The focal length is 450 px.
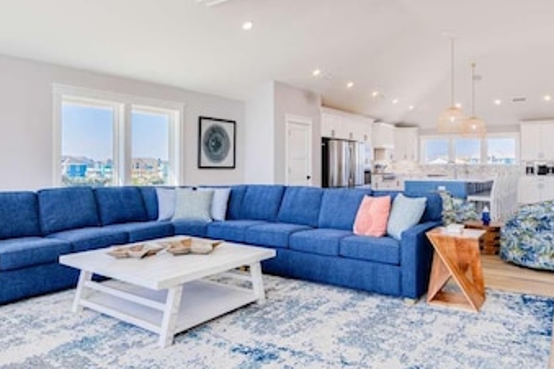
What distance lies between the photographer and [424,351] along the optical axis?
2.73 meters

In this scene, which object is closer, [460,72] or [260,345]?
[260,345]

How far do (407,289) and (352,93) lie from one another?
542 centimetres

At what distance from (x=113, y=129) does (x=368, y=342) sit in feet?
14.5

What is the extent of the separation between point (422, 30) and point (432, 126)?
4.81 meters

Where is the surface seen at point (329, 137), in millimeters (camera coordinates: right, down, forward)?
(1003, -891, 8409)

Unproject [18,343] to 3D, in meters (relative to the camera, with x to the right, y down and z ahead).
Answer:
(-1.60, 0.99, 2.89)

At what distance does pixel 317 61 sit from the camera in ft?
22.1

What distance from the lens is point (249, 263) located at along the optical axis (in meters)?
3.50

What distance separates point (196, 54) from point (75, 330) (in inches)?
145

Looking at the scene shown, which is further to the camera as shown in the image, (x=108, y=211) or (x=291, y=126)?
(x=291, y=126)

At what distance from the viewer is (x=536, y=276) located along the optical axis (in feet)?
14.6

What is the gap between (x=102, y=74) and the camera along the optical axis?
5610mm

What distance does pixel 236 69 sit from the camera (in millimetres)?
6297

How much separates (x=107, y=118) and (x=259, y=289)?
11.4 ft

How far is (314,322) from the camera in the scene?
323 cm

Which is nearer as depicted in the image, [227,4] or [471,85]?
[227,4]

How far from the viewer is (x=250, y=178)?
24.4ft

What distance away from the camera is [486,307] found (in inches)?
139

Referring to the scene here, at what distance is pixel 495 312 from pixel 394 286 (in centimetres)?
78

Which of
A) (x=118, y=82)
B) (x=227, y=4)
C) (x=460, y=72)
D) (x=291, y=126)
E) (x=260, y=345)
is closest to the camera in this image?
(x=260, y=345)

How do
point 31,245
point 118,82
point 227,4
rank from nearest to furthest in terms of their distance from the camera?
1. point 31,245
2. point 227,4
3. point 118,82

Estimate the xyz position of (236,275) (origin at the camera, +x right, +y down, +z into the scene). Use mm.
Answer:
(-360, 809, 4071)
